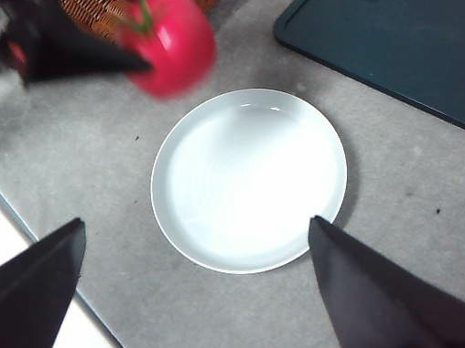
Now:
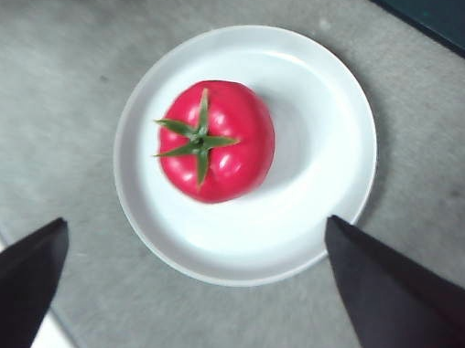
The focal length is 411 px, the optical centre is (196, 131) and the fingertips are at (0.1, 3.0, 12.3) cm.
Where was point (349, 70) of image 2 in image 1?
[321, 114]
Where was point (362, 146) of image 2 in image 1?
[336, 166]
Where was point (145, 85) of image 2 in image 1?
[172, 137]
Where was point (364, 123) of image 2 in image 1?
[336, 150]
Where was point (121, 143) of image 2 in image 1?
[155, 181]
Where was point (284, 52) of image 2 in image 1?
[271, 105]
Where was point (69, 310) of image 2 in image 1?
[115, 319]
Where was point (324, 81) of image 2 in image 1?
[303, 123]
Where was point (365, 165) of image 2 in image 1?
[340, 178]
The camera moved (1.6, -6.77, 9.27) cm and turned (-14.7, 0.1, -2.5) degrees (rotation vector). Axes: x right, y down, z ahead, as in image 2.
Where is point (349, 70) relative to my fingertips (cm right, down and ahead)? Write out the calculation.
In image 1: (321, 114)
Lens distortion: small
Corrected for the turn = (321, 114) rotated by (14.7, -0.1, 2.5) degrees = (329, 11)
Parallax in y = 11 − 70 = -59 px
Pixels from centre = 11 − 131 = -120 px
Depth = (focal length × move down − pixels from centre × move ahead) / parallax = (411 × (-6.77) − (-120) × 9.27) / (-59) = (-2782.47 − (-1112.4)) / (-59) = -1670.07 / (-59) = 28.3 cm
Right of the camera ≈ 10.4 cm
Down from the camera ≈ -4.1 cm
Offset = (right, down, depth) − fingertips = (10.4, -4.1, 28.3) − (0.1, 3.0, 12.3) = (10.3, -7.1, 16.0) cm
Between the fingers? no
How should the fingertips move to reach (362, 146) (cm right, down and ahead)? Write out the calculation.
In image 1: (336, 166)
Lens distortion: small
Corrected for the turn = (336, 166) rotated by (14.7, -0.1, 2.5) degrees = (337, 66)
Parallax in y = 66 − 146 = -80 px
Pixels from centre = 66 − 131 = -65 px
Depth = (focal length × move down − pixels from centre × move ahead) / parallax = (411 × (-6.77) − (-65) × 9.27) / (-80) = (-2782.47 − (-602.55)) / (-80) = -2179.92 / (-80) = 27.2 cm
Right of the camera = (x − centre x) × depth / focal length = (362 − 196) × 27.2 / 411 = 11.0 cm
Down from the camera = (y − centre y) × depth / focal length = (146 − 131) × 27.2 / 411 = 1.0 cm
Offset = (right, down, depth) − fingertips = (11.0, 1.0, 27.2) − (0.1, 3.0, 12.3) = (10.9, -2.0, 14.9) cm
Between the fingers? no
